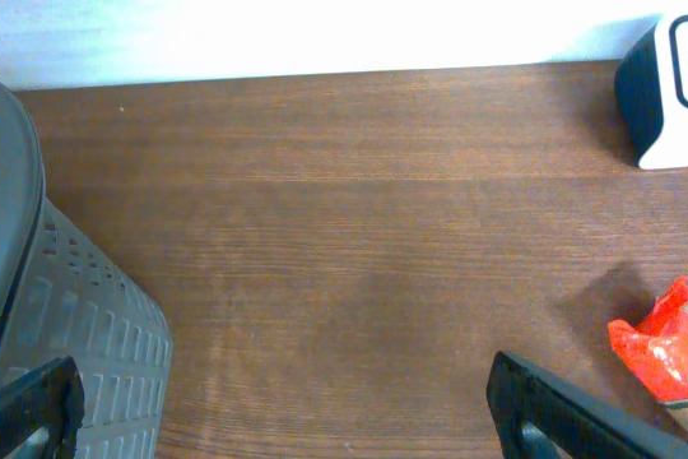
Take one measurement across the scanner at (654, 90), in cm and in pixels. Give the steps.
True size ≈ 13.1 cm
Edges: (654, 27), (654, 168)
Apparent size = 168 - 27 = 141 px
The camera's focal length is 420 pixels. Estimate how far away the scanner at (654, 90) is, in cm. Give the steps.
Distance from the camera = focal length * true size / apparent size = 420 * 13.1 / 141 = 39.0 cm
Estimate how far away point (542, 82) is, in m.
0.465
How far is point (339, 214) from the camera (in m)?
0.434
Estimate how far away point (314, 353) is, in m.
0.384
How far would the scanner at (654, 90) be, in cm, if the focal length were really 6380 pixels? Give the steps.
Distance from the camera = focal length * true size / apparent size = 6380 * 13.1 / 141 = 592.8 cm
